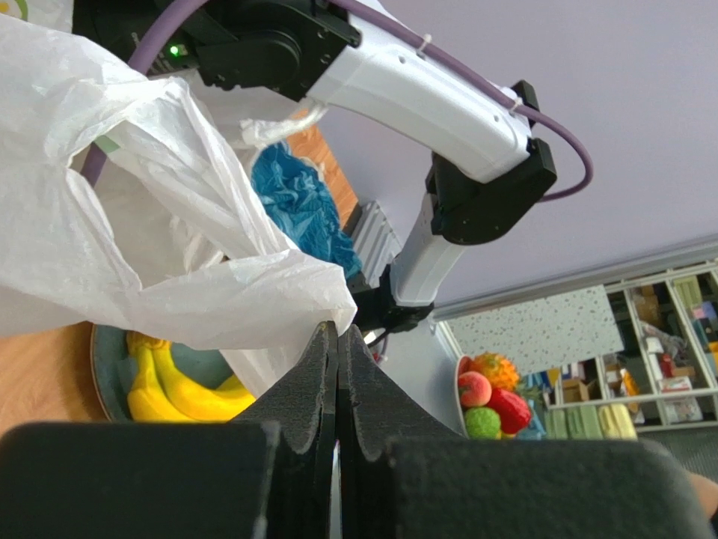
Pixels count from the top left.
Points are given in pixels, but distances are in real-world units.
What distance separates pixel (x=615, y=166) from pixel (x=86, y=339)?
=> 84.0 centimeters
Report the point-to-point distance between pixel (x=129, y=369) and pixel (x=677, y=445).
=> 467.0 centimeters
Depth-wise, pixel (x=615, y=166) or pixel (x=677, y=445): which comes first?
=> Pixel (x=615, y=166)
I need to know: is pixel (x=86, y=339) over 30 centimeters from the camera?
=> Yes
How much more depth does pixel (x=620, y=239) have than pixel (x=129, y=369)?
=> 52.1 centimeters
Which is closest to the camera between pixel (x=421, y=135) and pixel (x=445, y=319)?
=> Pixel (x=421, y=135)
